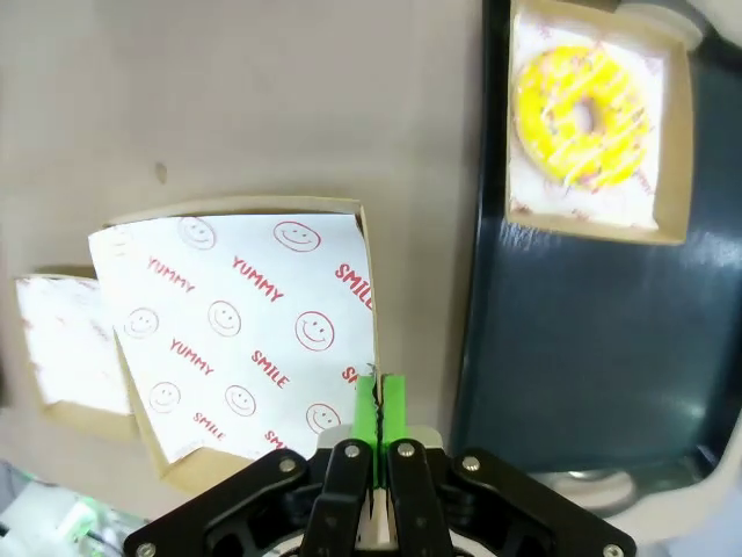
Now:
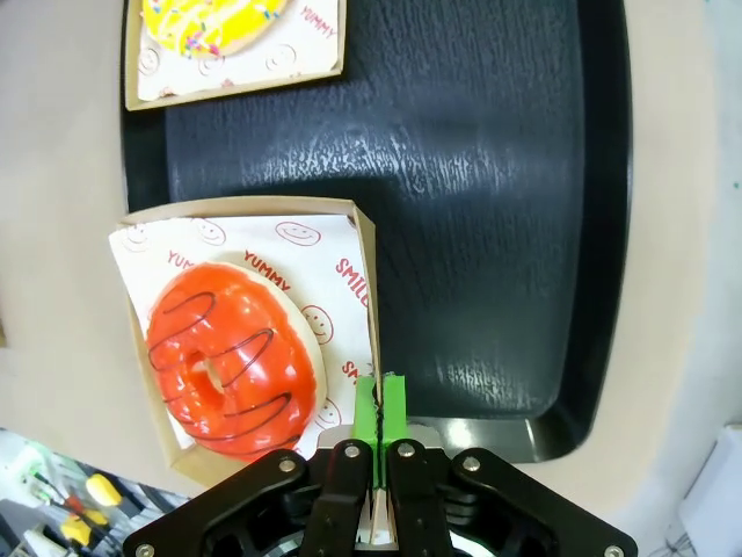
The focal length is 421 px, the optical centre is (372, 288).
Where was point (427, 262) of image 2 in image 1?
[663, 360]
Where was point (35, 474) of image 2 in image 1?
[87, 532]
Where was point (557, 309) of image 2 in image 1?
[715, 385]
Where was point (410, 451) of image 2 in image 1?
on the gripper
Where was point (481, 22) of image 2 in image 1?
[717, 199]
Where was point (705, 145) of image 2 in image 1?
out of view
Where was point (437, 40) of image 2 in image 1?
[696, 208]
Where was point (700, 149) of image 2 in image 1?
out of view
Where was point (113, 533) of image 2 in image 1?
out of view
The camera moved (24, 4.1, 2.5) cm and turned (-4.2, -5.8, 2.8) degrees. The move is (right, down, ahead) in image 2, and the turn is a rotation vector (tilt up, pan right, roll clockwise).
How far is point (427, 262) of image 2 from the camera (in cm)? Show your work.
In image 1: (663, 360)
Lens distortion: too large to triangulate
Depth by eye ≈ 23.8 cm
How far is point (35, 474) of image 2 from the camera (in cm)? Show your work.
In image 1: (87, 532)
Lens distortion: too large to triangulate
Depth by eye ≈ 57.4 cm
